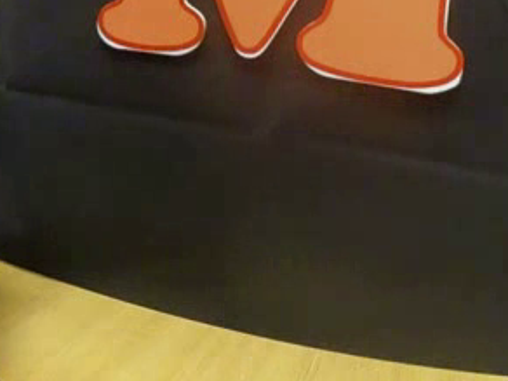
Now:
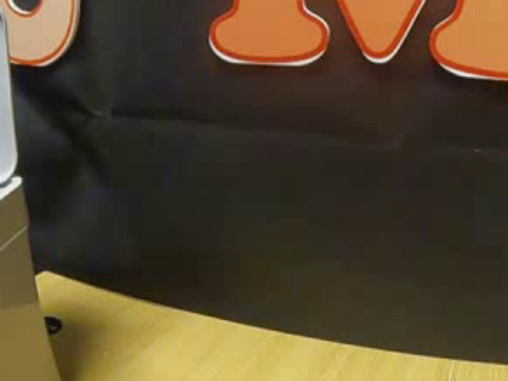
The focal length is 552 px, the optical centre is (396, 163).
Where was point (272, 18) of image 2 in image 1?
[155, 8]
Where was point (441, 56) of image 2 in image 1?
[306, 56]
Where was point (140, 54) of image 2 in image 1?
[36, 34]
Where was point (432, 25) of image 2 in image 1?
[300, 25]
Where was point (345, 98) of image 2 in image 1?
[218, 89]
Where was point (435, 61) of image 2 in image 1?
[301, 60]
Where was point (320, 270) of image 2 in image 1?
[186, 253]
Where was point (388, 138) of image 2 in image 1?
[252, 130]
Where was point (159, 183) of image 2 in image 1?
[44, 160]
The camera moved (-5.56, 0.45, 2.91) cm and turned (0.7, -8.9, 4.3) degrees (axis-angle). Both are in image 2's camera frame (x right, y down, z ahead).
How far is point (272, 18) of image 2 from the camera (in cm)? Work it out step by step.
Match in image 1: (155, 8)
Lens distortion: too large to triangulate
Estimated depth ≈ 51.0 cm
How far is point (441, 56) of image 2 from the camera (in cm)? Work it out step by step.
Match in image 1: (306, 56)
Lens distortion: too large to triangulate
Estimated depth ≈ 49.9 cm
